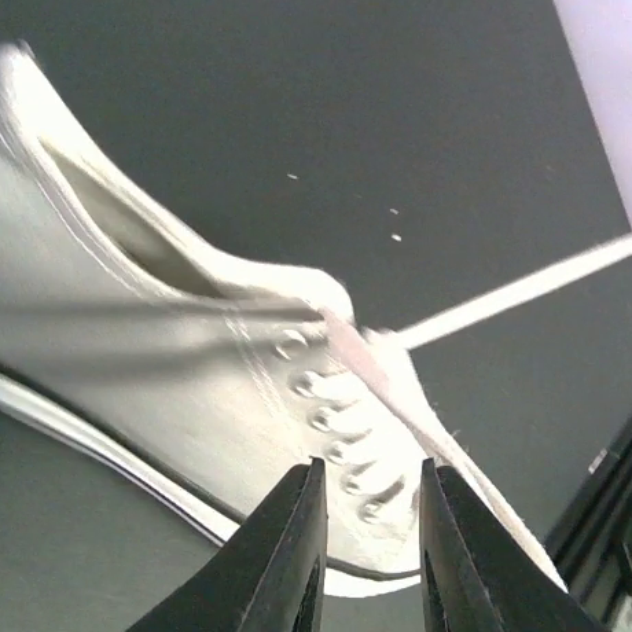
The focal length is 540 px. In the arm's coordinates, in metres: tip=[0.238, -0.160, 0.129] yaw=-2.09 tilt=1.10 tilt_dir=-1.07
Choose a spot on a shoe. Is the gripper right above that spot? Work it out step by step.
Shoe: pixel (168, 356)
Where the gripper would land: (103, 511)
Error right in the image ≈ 0.008 m
Error up in the image ≈ 0.053 m
Image right, in the arm's axes = (cos(yaw), sin(yaw)) = (cos(-2.09), sin(-2.09)) = (-0.496, -0.868)
Image up, in the arm's axes = (-sin(yaw), cos(yaw)) = (0.868, -0.496)
Move = error right × image right + error up × image up = 0.008 × (-0.496, -0.868) + 0.053 × (0.868, -0.496) = (0.042, -0.033) m
New position = tip + move = (0.238, -0.160) + (0.042, -0.033) = (0.280, -0.193) m
Length of the move = √(0.042² + (-0.033)²) = 0.053 m
Lined up (within 0.02 m)? 0.053 ≥ 0.02, so no
